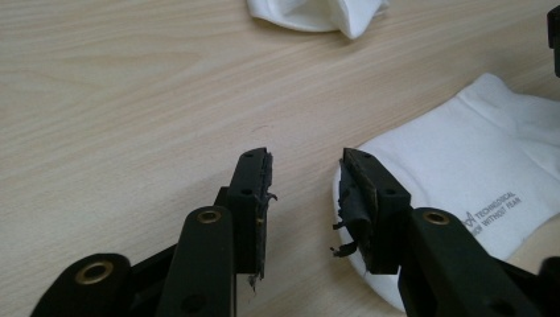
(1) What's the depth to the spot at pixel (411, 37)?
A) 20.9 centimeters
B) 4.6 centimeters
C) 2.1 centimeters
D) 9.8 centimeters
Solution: A
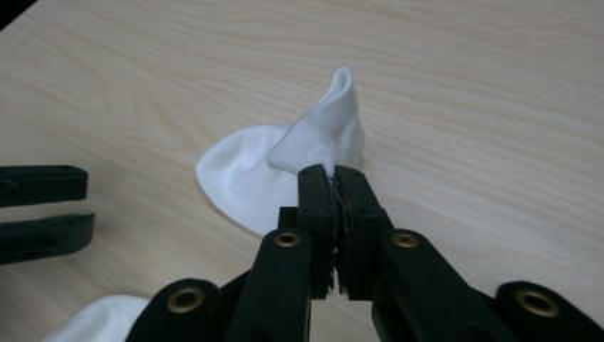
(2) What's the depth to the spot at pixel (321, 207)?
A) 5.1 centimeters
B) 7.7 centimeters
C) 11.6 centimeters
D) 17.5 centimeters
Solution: B
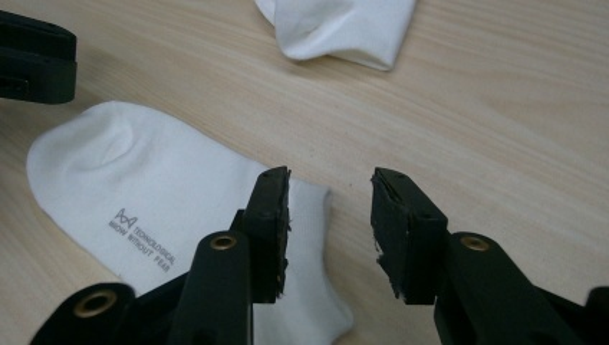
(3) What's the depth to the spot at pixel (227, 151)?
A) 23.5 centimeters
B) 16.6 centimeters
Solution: B
